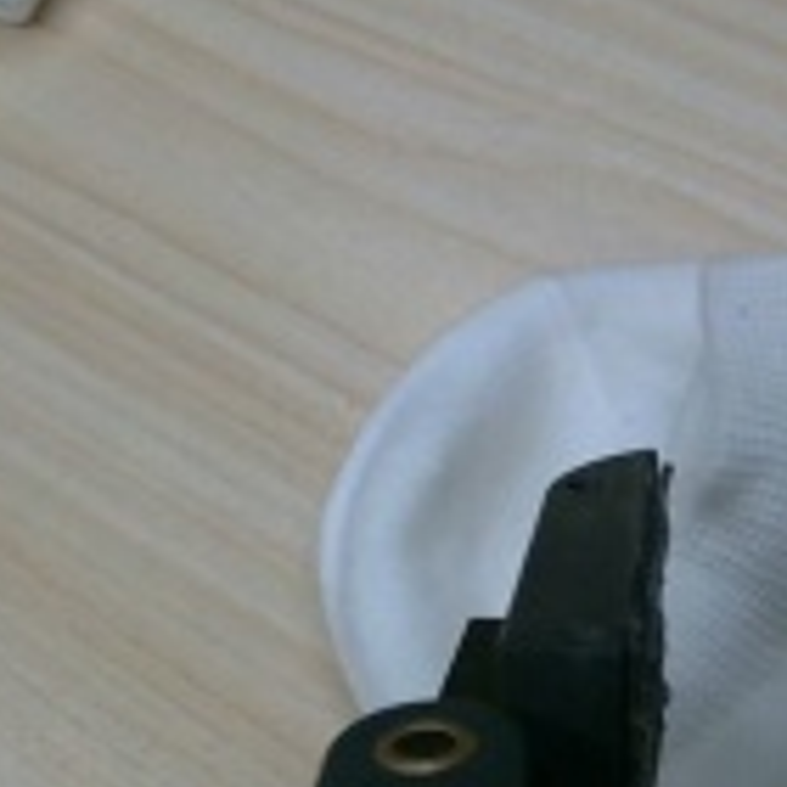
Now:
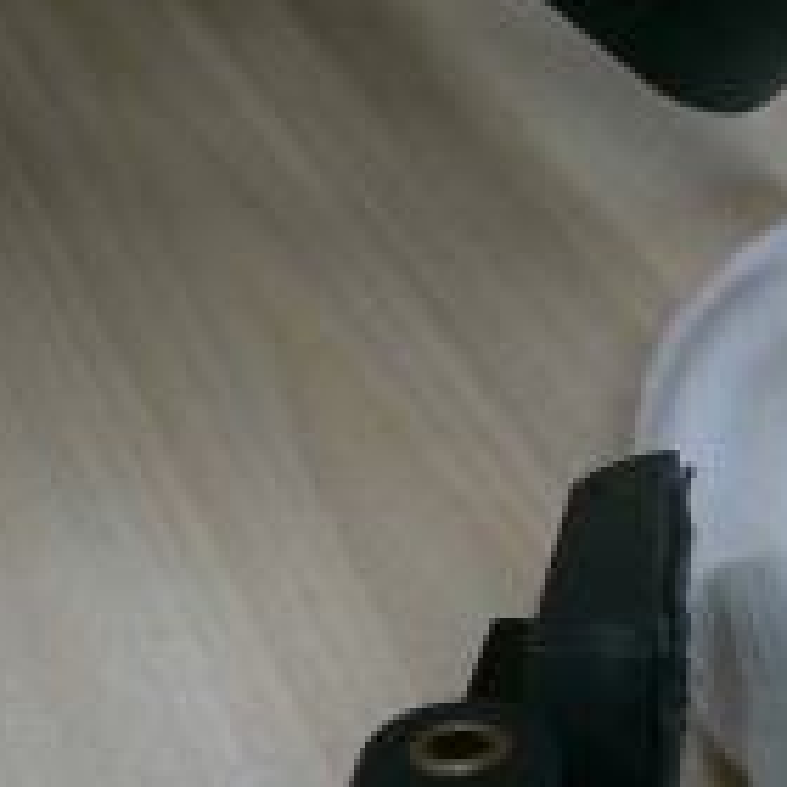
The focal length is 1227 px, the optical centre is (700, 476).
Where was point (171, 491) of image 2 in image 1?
out of view
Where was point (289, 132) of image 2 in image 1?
out of view
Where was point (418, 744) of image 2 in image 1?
on the gripper
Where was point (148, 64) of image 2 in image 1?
out of view
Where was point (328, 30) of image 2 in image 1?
out of view
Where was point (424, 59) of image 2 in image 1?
out of view
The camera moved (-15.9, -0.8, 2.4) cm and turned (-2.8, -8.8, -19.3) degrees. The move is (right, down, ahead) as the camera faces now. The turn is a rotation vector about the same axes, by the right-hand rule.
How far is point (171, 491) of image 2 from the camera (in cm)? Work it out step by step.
Same point in image 1: out of view, so can't triangulate
Depth by eye ≈ 13.5 cm
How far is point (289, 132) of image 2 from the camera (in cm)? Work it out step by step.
Same point in image 1: out of view, so can't triangulate
Depth by eye ≈ 15.5 cm
